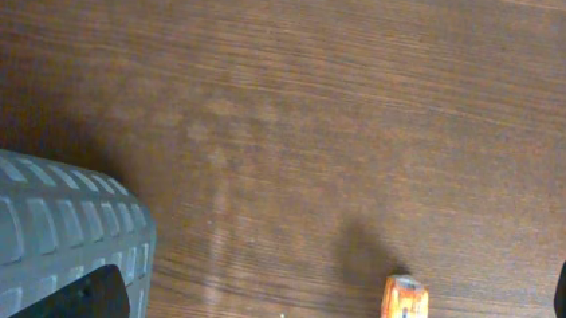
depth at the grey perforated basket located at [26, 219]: 7 in
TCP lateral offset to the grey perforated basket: 5 in to the left
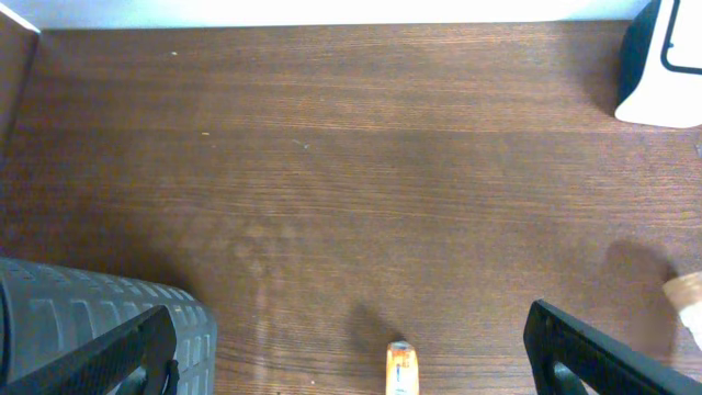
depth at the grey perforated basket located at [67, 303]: 7 in
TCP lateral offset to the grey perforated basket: 6 in to the left
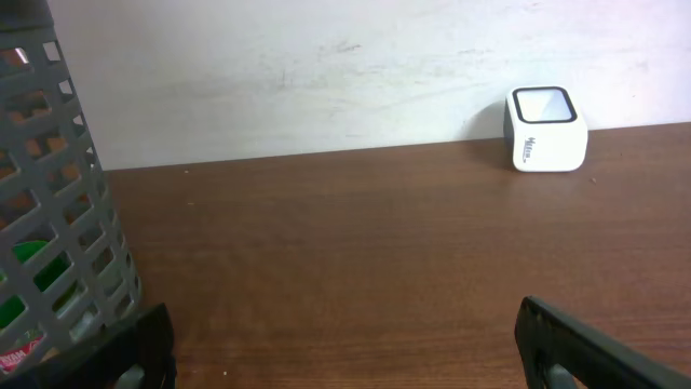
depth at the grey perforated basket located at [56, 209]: 9 in
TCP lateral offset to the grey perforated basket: 7 in to the left
